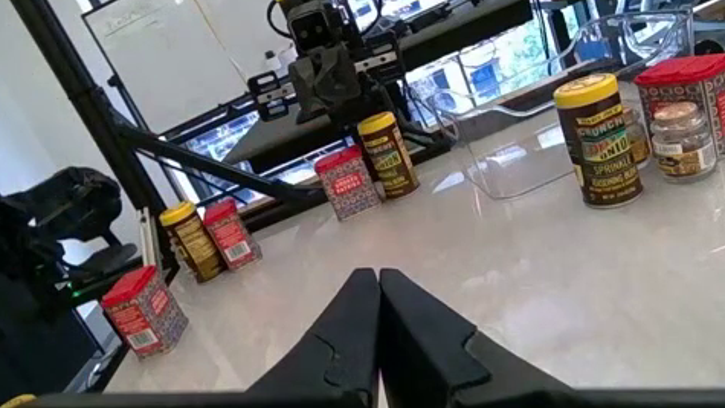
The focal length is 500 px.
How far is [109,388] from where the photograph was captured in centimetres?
50.7

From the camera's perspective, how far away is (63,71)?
68.0 cm

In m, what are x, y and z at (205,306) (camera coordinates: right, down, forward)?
(-0.195, 0.127, 0.602)

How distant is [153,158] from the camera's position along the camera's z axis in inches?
30.24

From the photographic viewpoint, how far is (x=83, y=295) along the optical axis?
0.813m

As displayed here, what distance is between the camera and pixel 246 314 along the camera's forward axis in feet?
1.762

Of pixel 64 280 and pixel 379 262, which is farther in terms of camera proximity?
pixel 64 280

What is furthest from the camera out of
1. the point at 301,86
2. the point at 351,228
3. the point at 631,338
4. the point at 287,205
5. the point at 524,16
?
the point at 524,16

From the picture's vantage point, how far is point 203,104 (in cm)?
340.2

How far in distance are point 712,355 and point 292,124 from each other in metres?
1.002

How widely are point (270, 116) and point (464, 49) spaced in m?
0.591

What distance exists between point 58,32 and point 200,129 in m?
2.936

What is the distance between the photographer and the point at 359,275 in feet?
0.333

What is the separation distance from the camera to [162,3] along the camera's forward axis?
3.193 meters

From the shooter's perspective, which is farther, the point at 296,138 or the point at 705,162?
the point at 296,138

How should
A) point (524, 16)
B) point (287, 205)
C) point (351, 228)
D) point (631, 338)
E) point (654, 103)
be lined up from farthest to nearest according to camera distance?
point (524, 16), point (287, 205), point (351, 228), point (654, 103), point (631, 338)

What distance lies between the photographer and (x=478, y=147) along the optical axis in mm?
717

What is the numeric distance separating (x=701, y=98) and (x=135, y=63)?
3501 millimetres

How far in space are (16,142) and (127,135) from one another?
2.822 meters

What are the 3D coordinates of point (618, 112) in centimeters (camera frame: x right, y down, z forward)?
(21.0, -7.5, 41.8)

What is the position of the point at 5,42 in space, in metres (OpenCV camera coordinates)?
(-2.223, -1.007, 2.930)

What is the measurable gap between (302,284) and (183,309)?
0.599 ft

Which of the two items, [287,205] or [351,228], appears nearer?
[351,228]
